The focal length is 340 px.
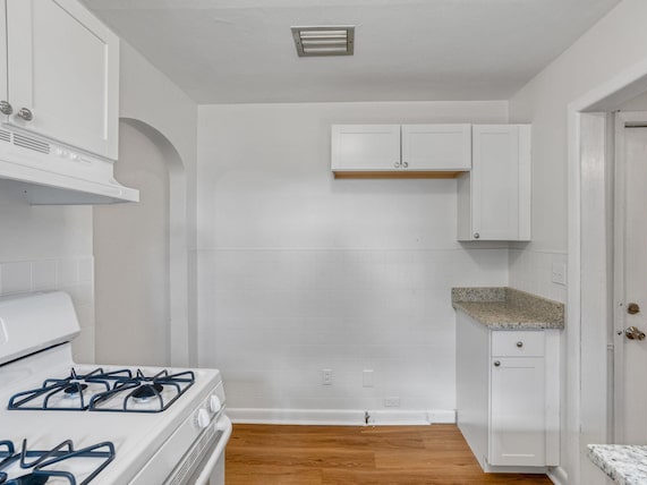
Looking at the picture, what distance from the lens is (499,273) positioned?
101 inches

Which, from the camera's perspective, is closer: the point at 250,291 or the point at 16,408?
the point at 16,408

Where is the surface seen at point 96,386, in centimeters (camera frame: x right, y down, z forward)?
(-77, 49, 119)

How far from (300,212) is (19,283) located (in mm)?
1720

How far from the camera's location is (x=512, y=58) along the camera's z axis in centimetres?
197

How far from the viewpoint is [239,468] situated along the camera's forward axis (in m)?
2.12

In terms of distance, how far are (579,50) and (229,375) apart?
3076 mm

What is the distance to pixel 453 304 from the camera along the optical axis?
2.56 metres

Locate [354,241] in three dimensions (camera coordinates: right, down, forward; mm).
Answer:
(242, -4, 2645)

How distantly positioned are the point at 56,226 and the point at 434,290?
2.32m

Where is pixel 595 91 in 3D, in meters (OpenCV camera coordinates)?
(1.34, -0.75, 1.63)

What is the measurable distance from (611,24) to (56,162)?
7.54ft

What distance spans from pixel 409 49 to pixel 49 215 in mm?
1909

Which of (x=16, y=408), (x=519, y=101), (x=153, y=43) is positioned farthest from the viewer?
(x=519, y=101)

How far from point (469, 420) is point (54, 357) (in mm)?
2340

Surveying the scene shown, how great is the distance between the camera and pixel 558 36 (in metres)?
1.75

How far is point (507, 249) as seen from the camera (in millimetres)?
2571

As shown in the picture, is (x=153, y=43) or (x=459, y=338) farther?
(x=459, y=338)

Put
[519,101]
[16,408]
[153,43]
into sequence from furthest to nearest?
1. [519,101]
2. [153,43]
3. [16,408]

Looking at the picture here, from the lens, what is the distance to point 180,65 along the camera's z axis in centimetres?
210

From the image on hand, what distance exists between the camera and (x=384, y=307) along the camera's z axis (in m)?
2.63

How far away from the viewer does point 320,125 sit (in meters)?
2.65
